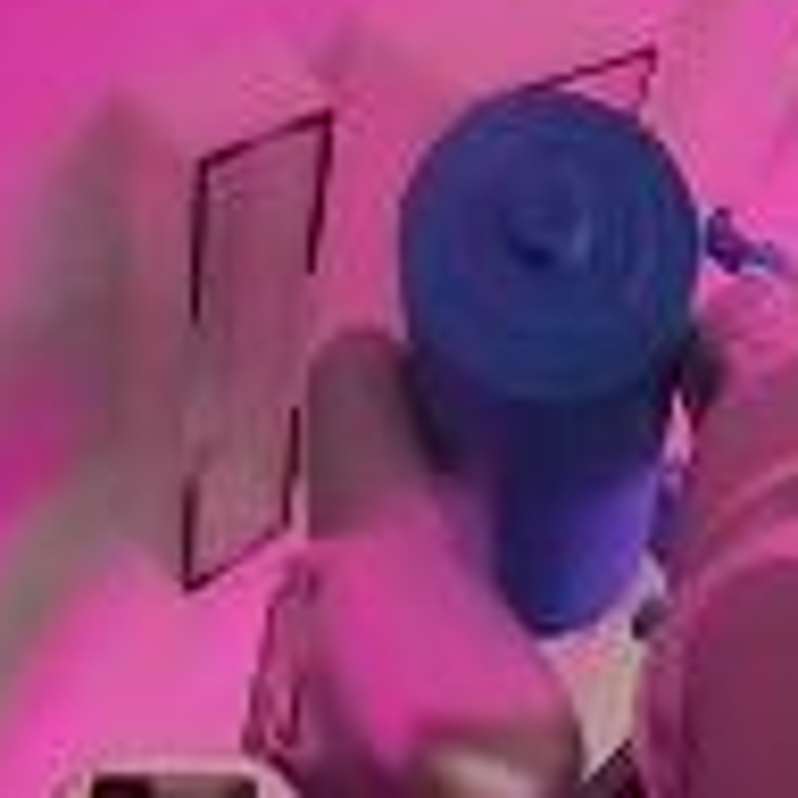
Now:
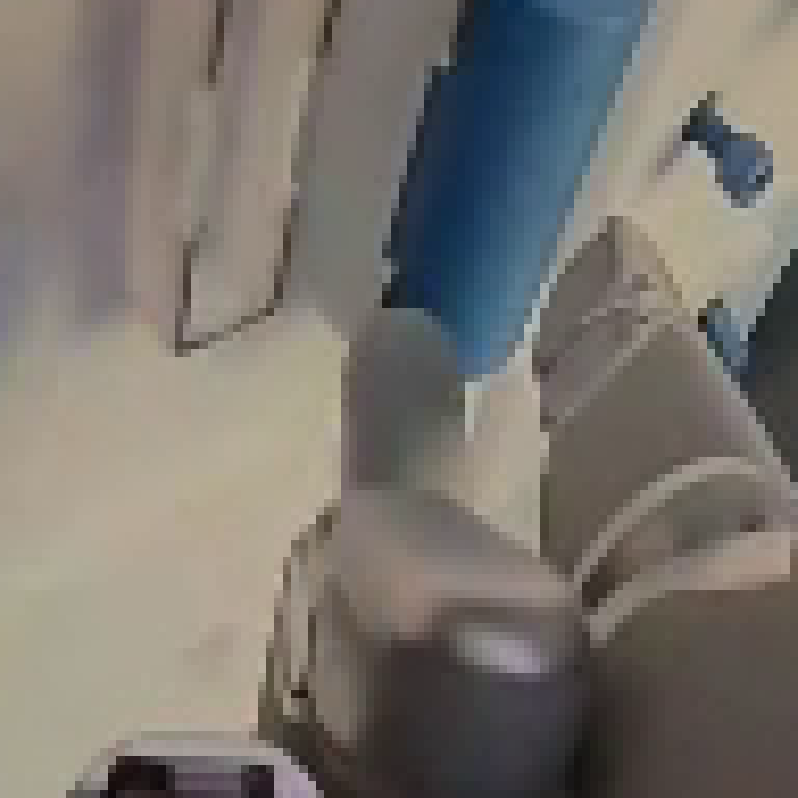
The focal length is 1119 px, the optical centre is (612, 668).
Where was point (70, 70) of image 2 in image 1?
[42, 329]
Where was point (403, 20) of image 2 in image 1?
[393, 218]
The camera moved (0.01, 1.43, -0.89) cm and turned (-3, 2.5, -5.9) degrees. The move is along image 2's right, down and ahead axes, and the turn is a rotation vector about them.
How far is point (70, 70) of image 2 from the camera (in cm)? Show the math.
In image 1: (42, 329)
Lens distortion: too large to triangulate
Depth ~ 11.6 cm
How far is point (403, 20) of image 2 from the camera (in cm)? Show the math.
In image 1: (393, 218)
Lens distortion: too large to triangulate
Depth ~ 13.4 cm
